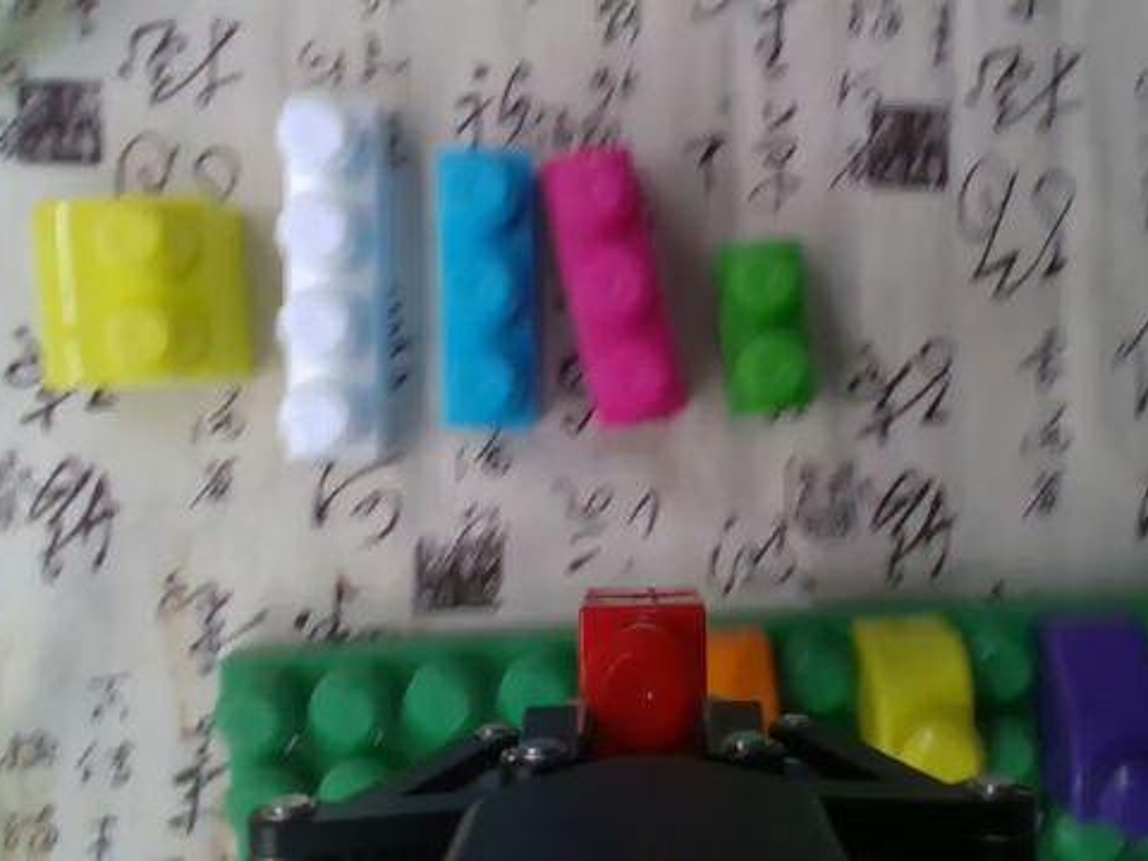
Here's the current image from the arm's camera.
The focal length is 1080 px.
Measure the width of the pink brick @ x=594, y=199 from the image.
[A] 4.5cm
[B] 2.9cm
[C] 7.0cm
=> [B] 2.9cm
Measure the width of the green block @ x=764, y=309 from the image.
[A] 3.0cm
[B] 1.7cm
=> [A] 3.0cm
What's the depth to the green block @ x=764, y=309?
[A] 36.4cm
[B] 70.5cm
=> [A] 36.4cm
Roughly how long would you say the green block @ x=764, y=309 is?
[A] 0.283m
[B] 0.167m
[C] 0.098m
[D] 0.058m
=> [D] 0.058m
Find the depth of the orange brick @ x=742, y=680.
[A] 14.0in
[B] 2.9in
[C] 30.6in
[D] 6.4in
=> [A] 14.0in
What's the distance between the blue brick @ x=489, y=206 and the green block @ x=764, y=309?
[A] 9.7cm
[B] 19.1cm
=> [A] 9.7cm
